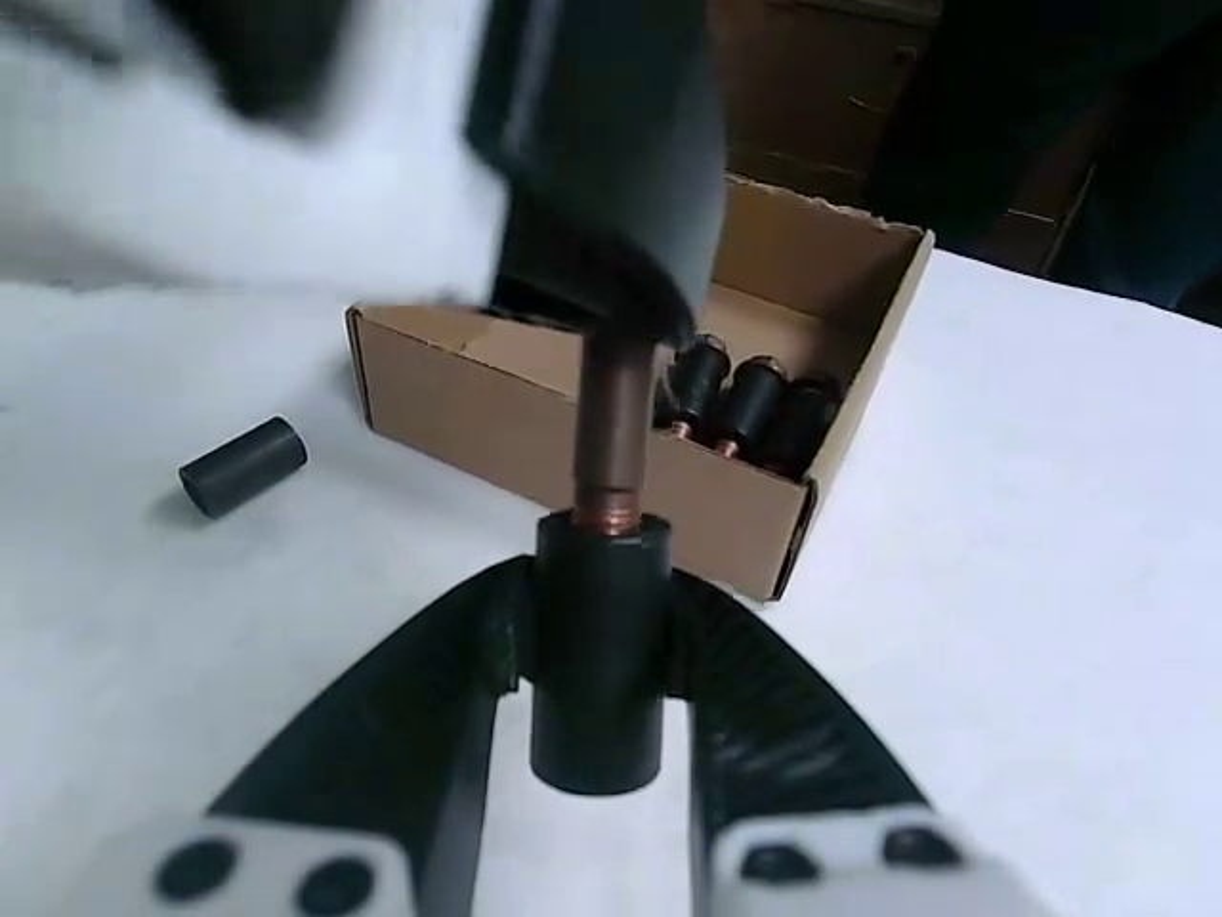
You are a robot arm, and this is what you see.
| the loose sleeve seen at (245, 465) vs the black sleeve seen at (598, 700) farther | loose sleeve |
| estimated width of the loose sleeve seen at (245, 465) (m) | 0.02 |
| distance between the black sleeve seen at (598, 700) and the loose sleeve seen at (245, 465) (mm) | 187 |
